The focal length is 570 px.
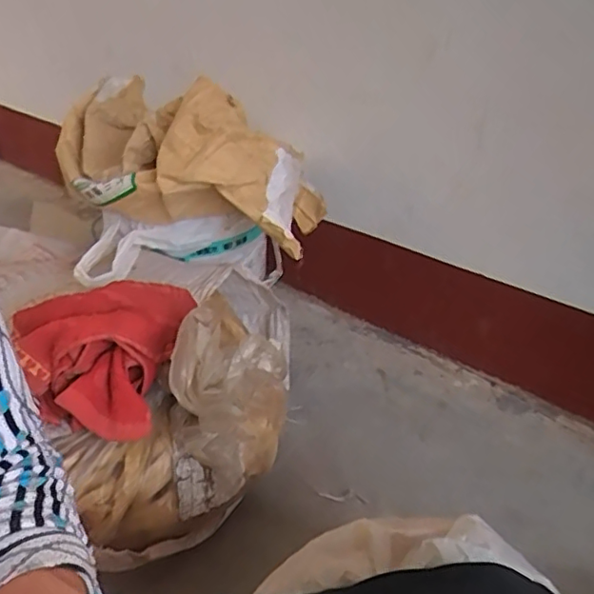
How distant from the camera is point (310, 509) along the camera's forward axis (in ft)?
2.73

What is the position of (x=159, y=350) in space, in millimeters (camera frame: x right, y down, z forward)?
(-166, 65, 689)

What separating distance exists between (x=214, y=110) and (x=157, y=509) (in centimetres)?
54.5

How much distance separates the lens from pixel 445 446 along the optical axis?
95.6cm

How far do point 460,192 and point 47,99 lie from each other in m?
1.11

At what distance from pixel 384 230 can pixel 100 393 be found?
2.216ft

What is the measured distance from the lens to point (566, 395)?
3.538ft

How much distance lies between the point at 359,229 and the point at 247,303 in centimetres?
30.9

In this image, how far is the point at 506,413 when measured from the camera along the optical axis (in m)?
1.02

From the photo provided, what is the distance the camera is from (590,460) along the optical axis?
3.067 ft

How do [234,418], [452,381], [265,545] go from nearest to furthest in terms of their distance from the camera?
[234,418], [265,545], [452,381]

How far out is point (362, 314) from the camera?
1.25 meters

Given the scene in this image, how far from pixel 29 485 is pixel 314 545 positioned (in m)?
0.33

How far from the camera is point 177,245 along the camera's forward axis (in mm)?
932

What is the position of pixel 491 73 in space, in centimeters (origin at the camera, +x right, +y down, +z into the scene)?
(25.5, -29.2, 74.5)

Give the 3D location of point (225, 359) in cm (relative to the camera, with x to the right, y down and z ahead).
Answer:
(-8.1, 7.0, 64.1)

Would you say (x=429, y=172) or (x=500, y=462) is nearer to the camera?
(x=500, y=462)

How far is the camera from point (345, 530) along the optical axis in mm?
546

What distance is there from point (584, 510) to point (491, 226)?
1.574 ft

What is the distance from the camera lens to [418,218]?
1097 millimetres

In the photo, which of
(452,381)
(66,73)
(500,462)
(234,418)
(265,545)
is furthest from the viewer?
(66,73)

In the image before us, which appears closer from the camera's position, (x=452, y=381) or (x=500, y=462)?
(x=500, y=462)

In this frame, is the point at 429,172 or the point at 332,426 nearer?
the point at 332,426
